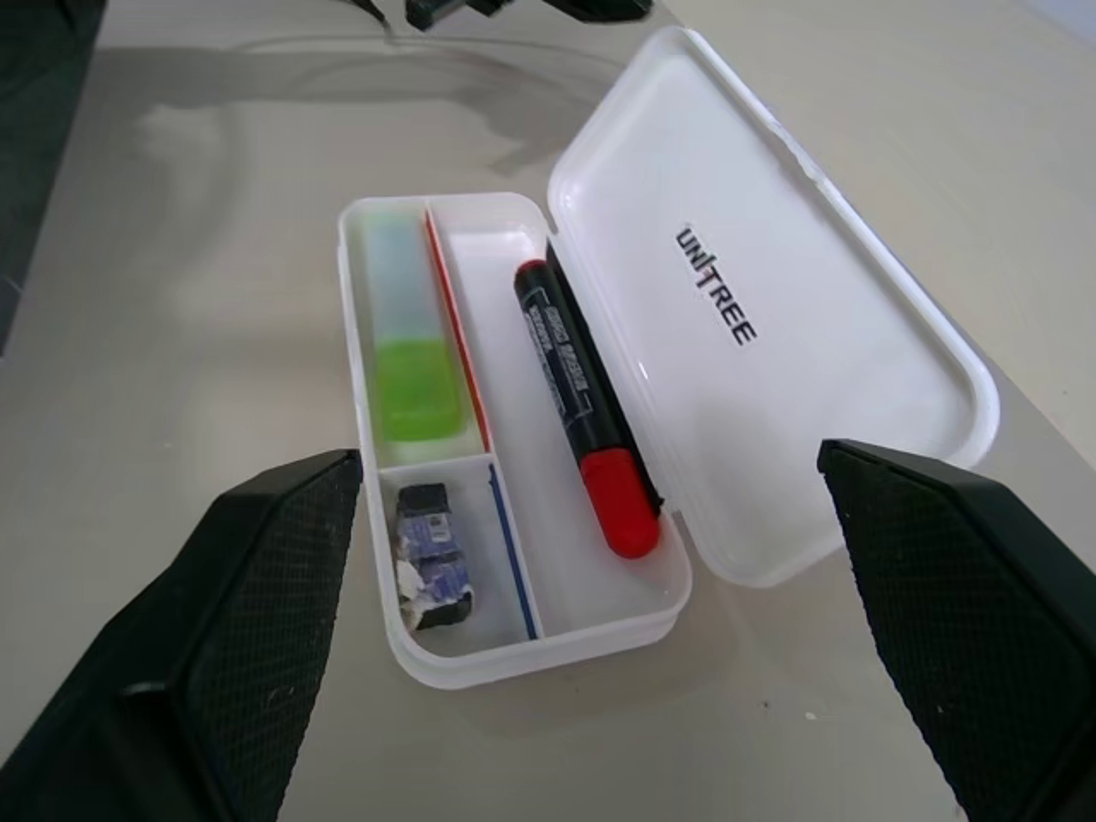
I'd like to know the width of the red marker at (583,410).
=> 19 mm
